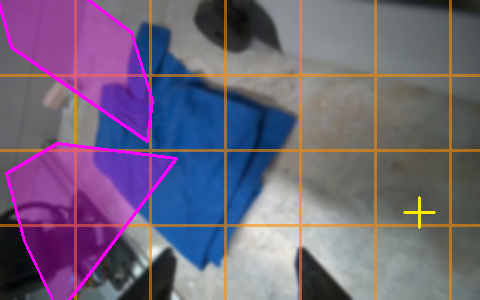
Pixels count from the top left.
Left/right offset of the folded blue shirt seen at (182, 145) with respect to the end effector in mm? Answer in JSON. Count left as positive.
{"left_mm": 59}
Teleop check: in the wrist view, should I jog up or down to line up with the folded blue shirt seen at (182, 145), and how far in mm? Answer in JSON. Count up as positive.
{"up_mm": 9}
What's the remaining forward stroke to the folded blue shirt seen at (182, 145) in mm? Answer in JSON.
{"value_mm": 136}
